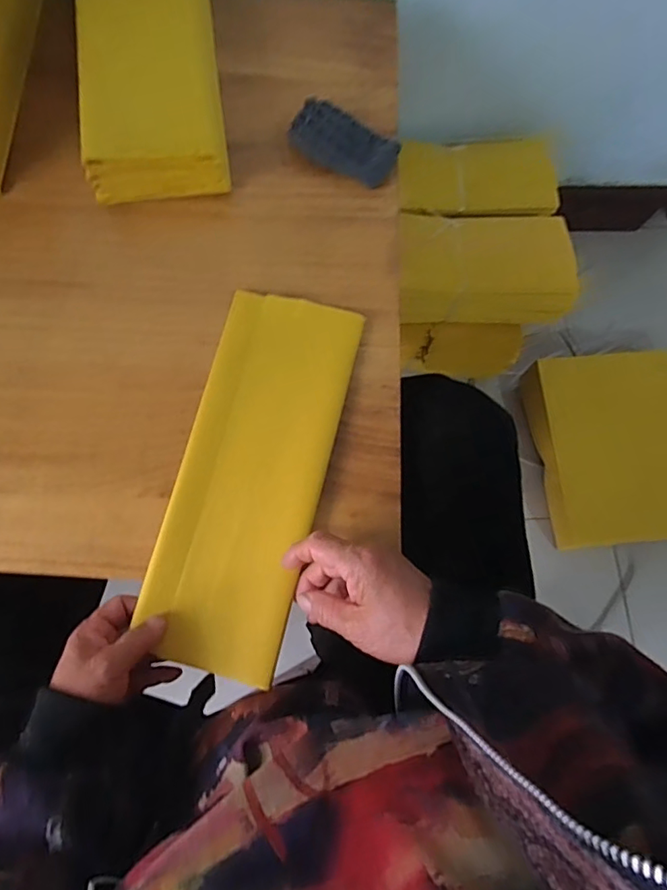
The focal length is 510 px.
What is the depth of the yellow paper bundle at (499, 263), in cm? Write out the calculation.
Endpoints: (399, 269), (578, 270)
Physical span: about 26.6 cm
Span in the image = sqrt((578 - 399)^2 + (270 - 269)^2) = 179 px
Depth = focal length * physical span / span in the image = 510 * 26.6 / 179 = 75.8 cm
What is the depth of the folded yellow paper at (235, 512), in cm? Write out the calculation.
Endpoints: (294, 297), (197, 668)
Physical span: about 31.7 cm
Span in the image = sqrt((294 - 197)^2 + (668 - 297)^2) = 383 px
Depth = focal length * physical span / span in the image = 510 * 31.7 / 383 = 42.2 cm
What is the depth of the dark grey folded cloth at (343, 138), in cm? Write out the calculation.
Endpoints: (294, 117), (391, 174)
Physical span: about 11.4 cm
Span in the image = sqrt((391 - 294)^2 + (174 - 117)^2) = 113 px
Depth = focal length * physical span / span in the image = 510 * 11.4 / 113 = 51.5 cm
